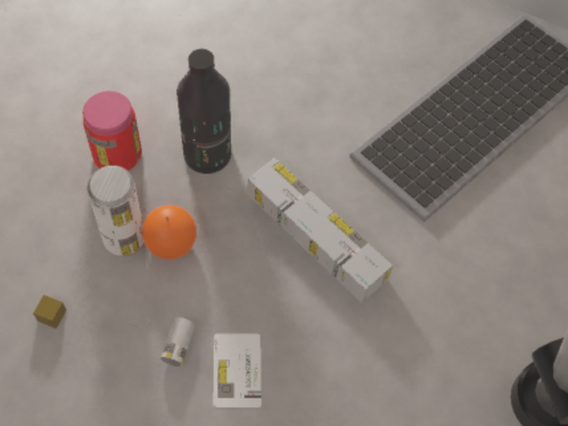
Operator: please estimate depth for the battery seen at (x=178, y=341)
Robot: The z-distance from the camera to the battery seen at (x=178, y=341) is 955 mm.
Operator: So how far away from us is the spot at pixel (x=226, y=126) in this picture?
Robot: The z-distance from the camera to the spot at pixel (x=226, y=126) is 1024 mm.
Operator: How far apart are the box seen at (x=319, y=230) and the spot at pixel (x=226, y=126) in real space, point to point?
Robot: From the box seen at (x=319, y=230) to the spot at pixel (x=226, y=126) it is 170 mm.
Operator: Work out how far the card seen at (x=236, y=370) is from the camera's viewpoint.
Robot: Measured from the camera, the card seen at (x=236, y=370) is 968 mm away.
Operator: The spot at pixel (x=376, y=264) is how far from the camera?
Robot: From the viewpoint of this photo, the spot at pixel (x=376, y=264) is 996 mm away.
Operator: Camera-to-block seen at (x=49, y=311) range?
Robot: The image puts the block seen at (x=49, y=311) at a depth of 964 mm.
